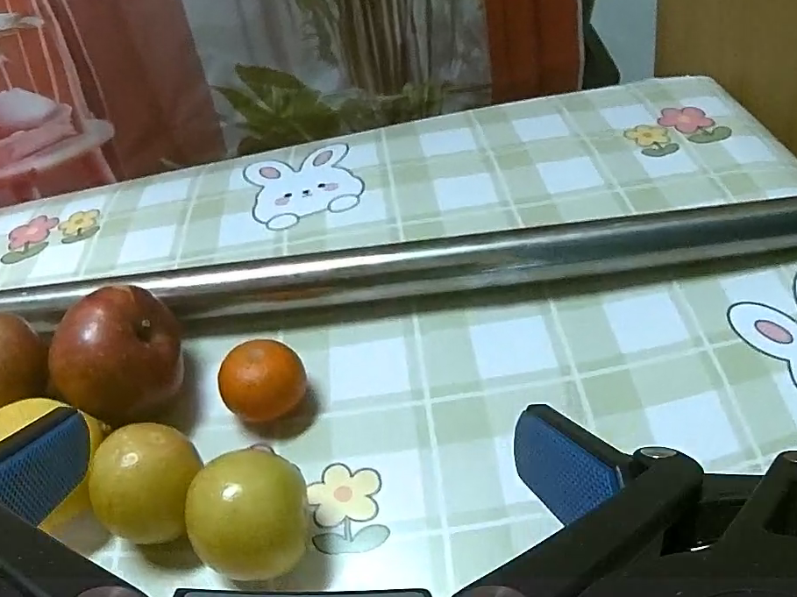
Starting at the apples in the picture, which horizontal direction leads away from the orange at x=263, y=380, left or right? Left
Putting the yellow-green plum into the spot the apples currently occupies means moving it which way in the image, right or left? Left
In image coordinates where y increases downward, which object has the bigger y value: the apples or the yellow-green plum? The yellow-green plum
Suppose the yellow-green plum gets flicked horizontally so it leaves the picture as soon as possible. Does it go right or left? Left
After applying np.flipud to the image, which would appear lower, the yellow-green plum or the apples? The apples
